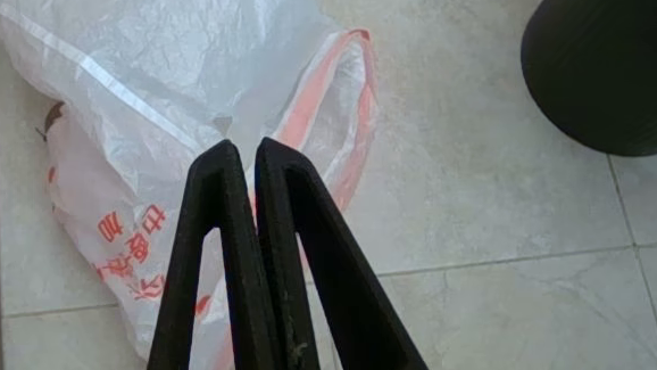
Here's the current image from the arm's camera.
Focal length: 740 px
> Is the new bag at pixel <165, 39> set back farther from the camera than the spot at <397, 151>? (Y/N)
N
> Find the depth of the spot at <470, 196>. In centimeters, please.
76.0 centimeters from the camera.
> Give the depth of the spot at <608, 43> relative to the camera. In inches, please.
Roughly 26.1 inches.
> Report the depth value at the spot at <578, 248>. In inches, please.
It's 30.1 inches away.
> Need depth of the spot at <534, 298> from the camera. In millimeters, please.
It's roughly 739 millimeters from the lens.
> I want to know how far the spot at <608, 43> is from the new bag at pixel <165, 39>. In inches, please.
Straight line: 14.3 inches.
